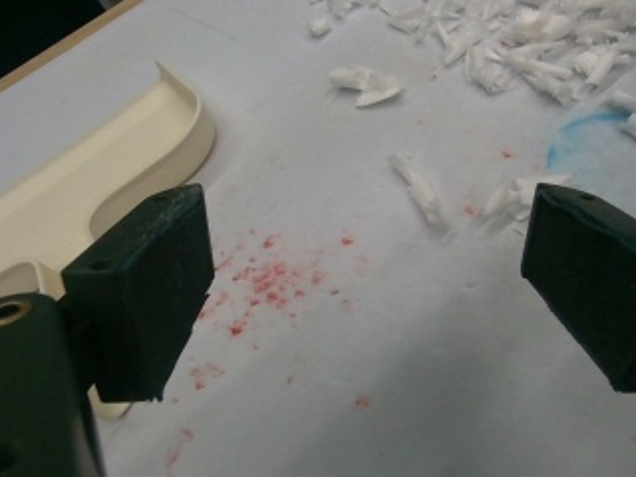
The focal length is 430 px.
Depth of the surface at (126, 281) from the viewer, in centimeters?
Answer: 7.3 cm
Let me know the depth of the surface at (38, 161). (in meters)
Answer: 0.270 m
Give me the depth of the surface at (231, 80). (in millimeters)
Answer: 255 mm
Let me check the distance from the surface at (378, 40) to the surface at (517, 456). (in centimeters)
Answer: 20.5 cm
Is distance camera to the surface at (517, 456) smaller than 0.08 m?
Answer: no
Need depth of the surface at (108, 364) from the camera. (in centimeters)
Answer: 7.8 cm
